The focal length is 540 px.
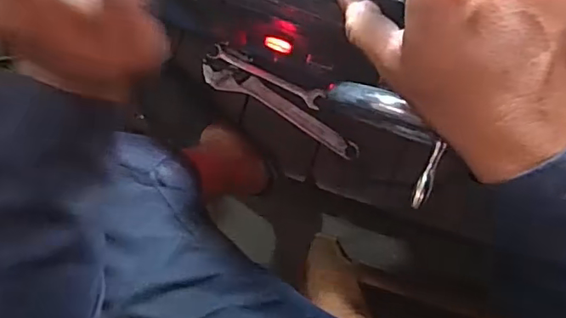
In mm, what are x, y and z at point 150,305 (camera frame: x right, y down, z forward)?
(-99, 110, 403)

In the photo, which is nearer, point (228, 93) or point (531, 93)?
point (531, 93)

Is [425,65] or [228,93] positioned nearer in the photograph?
[425,65]

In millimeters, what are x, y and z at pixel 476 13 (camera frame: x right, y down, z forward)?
(86, -65, 238)

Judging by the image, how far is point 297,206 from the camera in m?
1.053

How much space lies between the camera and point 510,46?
242mm

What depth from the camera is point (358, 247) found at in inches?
42.58

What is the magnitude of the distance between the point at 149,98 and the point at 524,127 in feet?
2.307

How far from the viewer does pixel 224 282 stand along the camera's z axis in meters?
0.444

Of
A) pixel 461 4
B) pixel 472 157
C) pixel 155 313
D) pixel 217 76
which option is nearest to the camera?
pixel 461 4

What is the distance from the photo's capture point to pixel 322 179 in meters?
0.921

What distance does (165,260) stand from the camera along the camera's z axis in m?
0.423

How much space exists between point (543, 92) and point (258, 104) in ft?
2.223

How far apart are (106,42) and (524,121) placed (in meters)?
0.195

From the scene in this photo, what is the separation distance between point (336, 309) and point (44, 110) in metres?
0.525

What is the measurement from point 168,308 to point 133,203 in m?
0.087

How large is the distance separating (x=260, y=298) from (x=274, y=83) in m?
0.495

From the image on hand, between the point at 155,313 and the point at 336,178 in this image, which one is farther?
the point at 336,178

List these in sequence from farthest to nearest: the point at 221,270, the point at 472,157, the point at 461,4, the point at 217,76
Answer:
the point at 217,76
the point at 221,270
the point at 472,157
the point at 461,4

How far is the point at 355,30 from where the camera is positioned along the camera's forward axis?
0.985ft

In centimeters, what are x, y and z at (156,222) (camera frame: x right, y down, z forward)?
(-10.3, 5.1, 43.7)

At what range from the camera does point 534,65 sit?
0.799 ft

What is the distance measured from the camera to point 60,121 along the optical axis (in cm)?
30.3
